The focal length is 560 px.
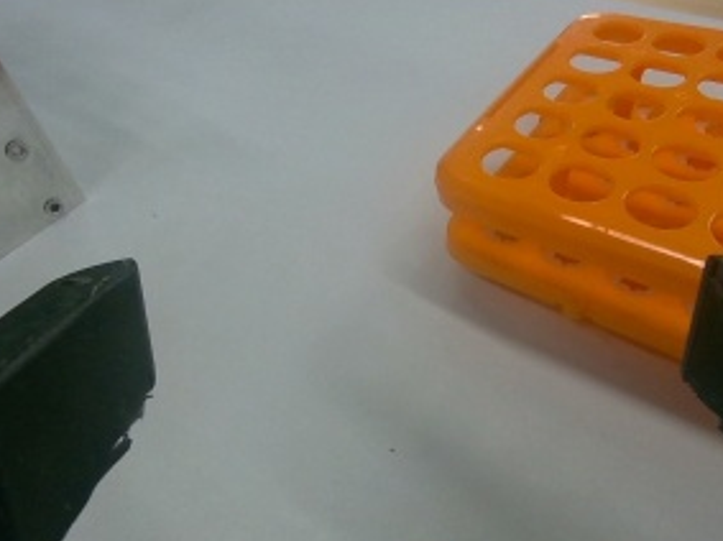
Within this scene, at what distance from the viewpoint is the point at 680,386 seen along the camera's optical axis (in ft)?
0.535

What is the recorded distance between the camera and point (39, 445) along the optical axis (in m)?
0.063

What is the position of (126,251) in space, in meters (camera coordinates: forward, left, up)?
(0.238, 0.100, 0.008)

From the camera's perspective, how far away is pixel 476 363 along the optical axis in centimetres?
17.8

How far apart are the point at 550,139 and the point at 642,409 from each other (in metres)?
0.088

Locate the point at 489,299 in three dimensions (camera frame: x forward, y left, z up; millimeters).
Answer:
(195, -45, -10)

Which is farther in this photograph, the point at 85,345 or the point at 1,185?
the point at 1,185

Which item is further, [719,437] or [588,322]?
[588,322]

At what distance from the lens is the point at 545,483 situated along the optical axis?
14.9cm

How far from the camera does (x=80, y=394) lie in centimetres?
7.1

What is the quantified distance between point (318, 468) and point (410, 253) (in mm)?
90

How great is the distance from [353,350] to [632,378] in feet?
0.290

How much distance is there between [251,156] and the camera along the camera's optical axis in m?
0.272

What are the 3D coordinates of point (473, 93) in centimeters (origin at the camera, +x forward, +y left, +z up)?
(28.6, -5.8, 9.1)

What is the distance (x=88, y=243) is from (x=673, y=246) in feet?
0.738

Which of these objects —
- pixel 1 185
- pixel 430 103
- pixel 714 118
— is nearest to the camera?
pixel 714 118

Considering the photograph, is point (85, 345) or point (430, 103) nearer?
point (85, 345)

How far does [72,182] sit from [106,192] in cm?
1.5

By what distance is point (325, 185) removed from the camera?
0.251 meters

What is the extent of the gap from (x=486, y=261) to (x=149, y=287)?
131 millimetres

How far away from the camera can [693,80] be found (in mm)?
185

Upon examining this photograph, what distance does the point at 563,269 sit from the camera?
0.165 m

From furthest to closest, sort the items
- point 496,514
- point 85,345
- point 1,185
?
point 1,185 → point 496,514 → point 85,345
